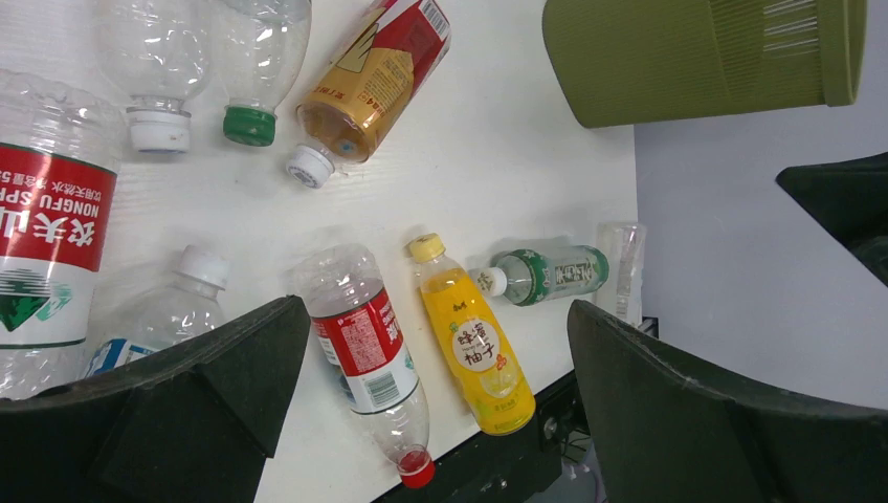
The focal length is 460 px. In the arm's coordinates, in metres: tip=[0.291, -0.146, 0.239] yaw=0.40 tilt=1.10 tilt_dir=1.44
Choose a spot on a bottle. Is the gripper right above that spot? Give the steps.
Bottle: pixel (479, 355)
Going straight down, the gripper lands at: (232, 279)
Gap right in the picture ≈ 0.223 m
Gap up in the picture ≈ -0.081 m
Picture right, in the arm's axes = (cos(yaw), sin(yaw)) = (cos(0.40), sin(0.40)) = (0.921, 0.389)
Picture up, in the arm's axes = (-sin(yaw), cos(yaw)) = (-0.389, 0.921)
Move = gap right * picture right + gap up * picture up = 0.223 * (0.921, 0.389) + (-0.081) * (-0.389, 0.921) = (0.237, 0.012) m
Target = tip + move = (0.291, -0.146) + (0.237, 0.012) = (0.528, -0.134) m
Length of the move = sqrt(0.237^2 + 0.012^2) = 0.237 m
Lined up (within 0.02 m)? 0.237 >= 0.02, so no
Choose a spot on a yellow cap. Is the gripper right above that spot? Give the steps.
Yellow cap: pixel (426, 246)
Going straight down, the gripper lands at: (232, 279)
Gap right in the picture ≈ 0.177 m
Gap up in the picture ≈ 0.023 m
Picture right, in the arm's axes = (cos(yaw), sin(yaw)) = (cos(0.40), sin(0.40)) = (0.921, 0.389)
Picture up, in the arm's axes = (-sin(yaw), cos(yaw)) = (-0.389, 0.921)
Move = gap right * picture right + gap up * picture up = 0.177 * (0.921, 0.389) + 0.023 * (-0.389, 0.921) = (0.154, 0.090) m
Target = tip + move = (0.291, -0.146) + (0.154, 0.090) = (0.445, -0.056) m
Length of the move = sqrt(0.154^2 + 0.090^2) = 0.178 m
Lined up (within 0.02 m)? 0.178 >= 0.02, so no
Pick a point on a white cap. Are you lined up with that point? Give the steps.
White cap: pixel (204, 266)
Going straight down, the gripper lands at: (232, 279)
Gap right in the picture ≈ -0.017 m
Gap up in the picture ≈ 0.008 m
Picture right, in the arm's axes = (cos(yaw), sin(yaw)) = (cos(0.40), sin(0.40)) = (0.921, 0.389)
Picture up, in the arm's axes = (-sin(yaw), cos(yaw)) = (-0.389, 0.921)
Move = gap right * picture right + gap up * picture up = -0.017 * (0.921, 0.389) + 0.008 * (-0.389, 0.921) = (-0.019, 0.001) m
Target = tip + move = (0.291, -0.146) + (-0.019, 0.001) = (0.272, -0.145) m
Length of the move = sqrt((-0.019)^2 + 0.001^2) = 0.019 m
Lined up (within 0.02 m)? 0.019 < 0.02, so yes
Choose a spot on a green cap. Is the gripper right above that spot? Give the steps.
Green cap: pixel (248, 126)
Going straight down, the gripper lands at: (232, 279)
Gap right in the picture ≈ 0.009 m
Gap up in the picture ≈ 0.099 m
Picture right, in the arm's axes = (cos(yaw), sin(yaw)) = (cos(0.40), sin(0.40)) = (0.921, 0.389)
Picture up, in the arm's axes = (-sin(yaw), cos(yaw)) = (-0.389, 0.921)
Move = gap right * picture right + gap up * picture up = 0.009 * (0.921, 0.389) + 0.099 * (-0.389, 0.921) = (-0.030, 0.095) m
Target = tip + move = (0.291, -0.146) + (-0.030, 0.095) = (0.261, -0.051) m
Length of the move = sqrt((-0.030)^2 + 0.095^2) = 0.100 m
Lined up (within 0.02 m)? 0.100 >= 0.02, so no
